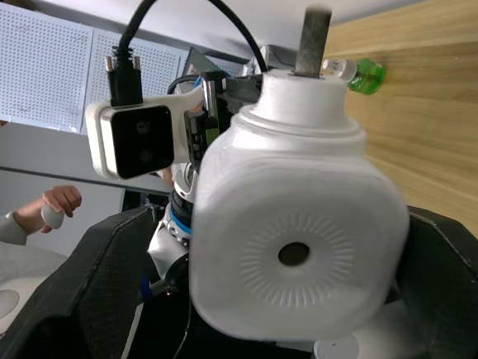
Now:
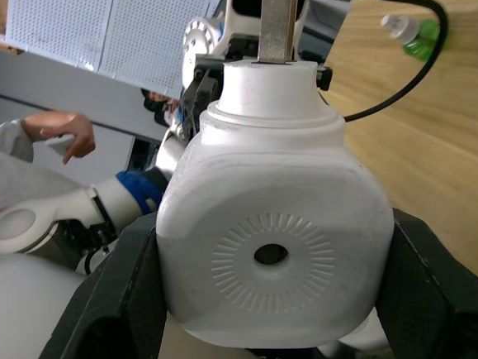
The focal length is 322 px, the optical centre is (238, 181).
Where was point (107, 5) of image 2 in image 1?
[84, 70]
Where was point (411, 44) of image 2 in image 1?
[353, 81]
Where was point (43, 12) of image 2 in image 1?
[23, 84]
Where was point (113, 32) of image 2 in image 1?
[92, 94]
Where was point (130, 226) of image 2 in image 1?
on the gripper
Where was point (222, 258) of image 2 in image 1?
moved
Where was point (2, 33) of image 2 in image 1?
out of view
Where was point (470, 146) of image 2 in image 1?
[417, 168]
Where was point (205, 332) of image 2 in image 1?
moved
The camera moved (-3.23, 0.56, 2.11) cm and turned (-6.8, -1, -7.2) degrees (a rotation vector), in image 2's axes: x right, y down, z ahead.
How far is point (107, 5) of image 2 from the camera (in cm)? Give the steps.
Same point in image 1: (84, 70)
Lens distortion: small
With the camera's turn undone = (84, 70) rotated by (6.8, 1, 7.2) degrees = (101, 7)
Shift in x = 101 - 107 = -6 px, too small to triangulate
Depth by eye: about 130.5 cm
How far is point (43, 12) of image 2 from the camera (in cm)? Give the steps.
Same point in image 1: (23, 84)
Lens distortion: too large to triangulate
Depth by eye: about 127.0 cm
